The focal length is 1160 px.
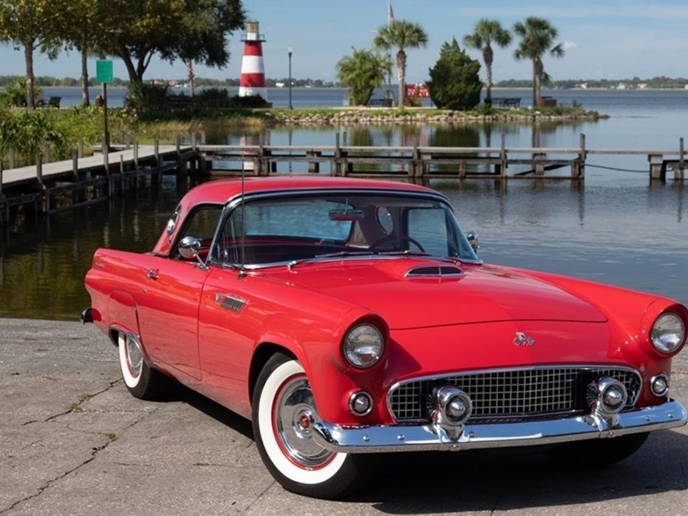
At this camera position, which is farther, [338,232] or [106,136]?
[106,136]

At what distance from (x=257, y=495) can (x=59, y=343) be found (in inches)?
201

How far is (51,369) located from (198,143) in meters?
52.4

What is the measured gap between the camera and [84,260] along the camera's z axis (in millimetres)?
22717

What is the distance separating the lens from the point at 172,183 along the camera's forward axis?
43442mm

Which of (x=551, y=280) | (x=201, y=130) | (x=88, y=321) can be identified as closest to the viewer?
(x=551, y=280)

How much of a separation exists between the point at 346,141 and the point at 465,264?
60180 mm

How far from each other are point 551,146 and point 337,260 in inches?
2264

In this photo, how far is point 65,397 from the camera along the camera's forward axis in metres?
8.02

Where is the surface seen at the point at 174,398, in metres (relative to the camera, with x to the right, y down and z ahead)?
(-1.17, 0.97, 8.01)

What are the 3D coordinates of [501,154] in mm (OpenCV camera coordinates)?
(5846, -3842, 42865)

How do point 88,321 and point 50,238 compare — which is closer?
point 88,321

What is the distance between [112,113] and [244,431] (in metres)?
63.6

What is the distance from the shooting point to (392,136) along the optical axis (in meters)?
72.8

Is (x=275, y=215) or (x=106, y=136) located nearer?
(x=275, y=215)

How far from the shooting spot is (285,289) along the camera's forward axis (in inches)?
241

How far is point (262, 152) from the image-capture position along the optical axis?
44.5m

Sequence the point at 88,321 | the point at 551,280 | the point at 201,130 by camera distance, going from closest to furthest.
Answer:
the point at 551,280
the point at 88,321
the point at 201,130

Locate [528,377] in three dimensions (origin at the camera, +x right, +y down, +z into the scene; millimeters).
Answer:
(910, 588, 5735)

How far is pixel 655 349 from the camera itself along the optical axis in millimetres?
6108

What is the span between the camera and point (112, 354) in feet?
32.1

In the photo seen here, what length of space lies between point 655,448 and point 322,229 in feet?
7.86

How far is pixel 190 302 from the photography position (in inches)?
272
